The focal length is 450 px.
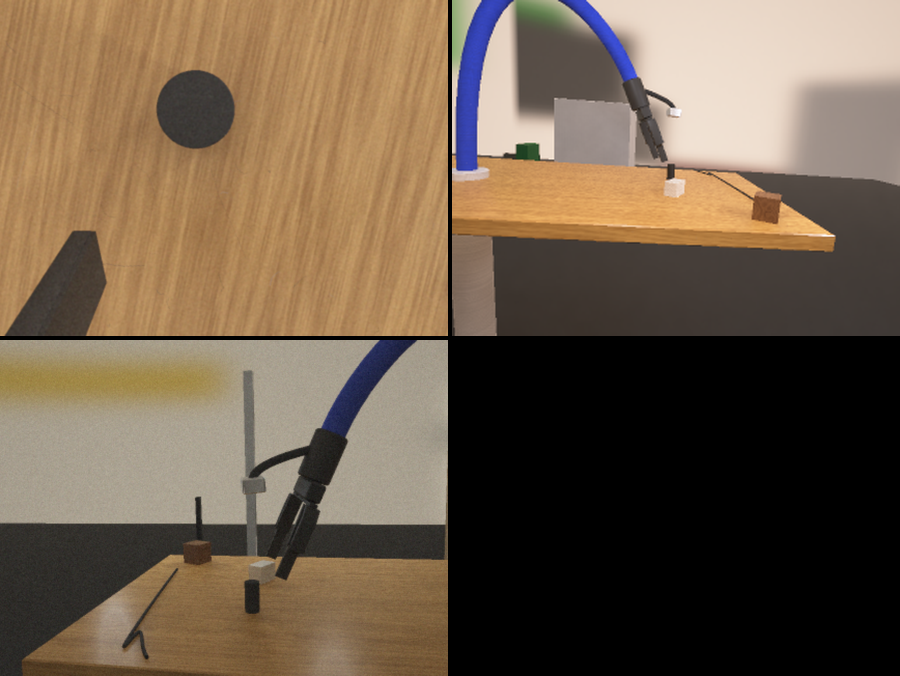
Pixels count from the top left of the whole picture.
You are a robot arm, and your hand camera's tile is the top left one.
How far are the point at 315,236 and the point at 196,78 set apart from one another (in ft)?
0.299

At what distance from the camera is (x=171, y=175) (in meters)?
0.191

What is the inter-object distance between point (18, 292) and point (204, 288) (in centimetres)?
7.9

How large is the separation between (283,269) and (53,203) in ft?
0.332

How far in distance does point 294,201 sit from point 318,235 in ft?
0.060

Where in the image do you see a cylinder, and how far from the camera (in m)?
(195, 109), 0.140 m

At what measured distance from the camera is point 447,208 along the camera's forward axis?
191 millimetres

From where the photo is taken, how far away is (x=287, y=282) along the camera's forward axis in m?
0.194

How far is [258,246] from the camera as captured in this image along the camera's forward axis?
0.635 ft

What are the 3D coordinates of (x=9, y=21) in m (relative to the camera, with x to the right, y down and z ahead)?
(-0.087, -0.059, 0.187)

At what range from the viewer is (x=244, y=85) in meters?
0.188

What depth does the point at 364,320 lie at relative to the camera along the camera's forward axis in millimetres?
195

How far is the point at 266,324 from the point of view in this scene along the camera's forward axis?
7.72 inches

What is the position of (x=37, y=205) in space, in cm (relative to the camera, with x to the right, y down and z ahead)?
(-7.8, 1.5, 19.3)

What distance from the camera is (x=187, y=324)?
0.644 ft
